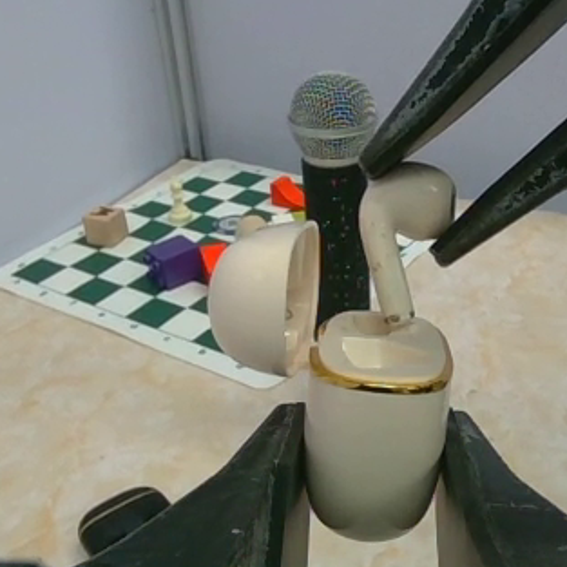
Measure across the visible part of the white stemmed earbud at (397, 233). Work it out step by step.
Actual span ≈ 2.4 cm
Endpoints: (375, 288), (425, 165)
Apparent span = √((425 − 375)² + (288 − 165)²) = 133 px
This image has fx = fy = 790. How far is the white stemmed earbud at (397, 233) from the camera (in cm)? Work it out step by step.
Distance = focal length × actual span ÷ apparent span = 790 × 2.4 ÷ 133 = 14.3 cm
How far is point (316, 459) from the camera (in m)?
0.117
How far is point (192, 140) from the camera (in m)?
0.995
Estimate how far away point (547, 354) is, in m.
0.607
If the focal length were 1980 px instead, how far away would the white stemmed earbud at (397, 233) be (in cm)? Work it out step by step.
Distance = focal length × actual span ÷ apparent span = 1980 × 2.4 ÷ 133 = 35.7 cm
